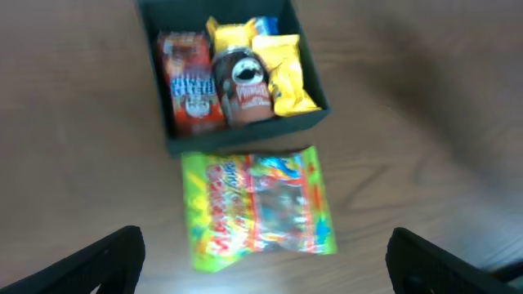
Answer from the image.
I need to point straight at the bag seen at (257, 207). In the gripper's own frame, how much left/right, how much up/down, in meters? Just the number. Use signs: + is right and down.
(-0.01, 0.14)
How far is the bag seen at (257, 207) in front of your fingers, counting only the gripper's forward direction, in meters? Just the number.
0.19
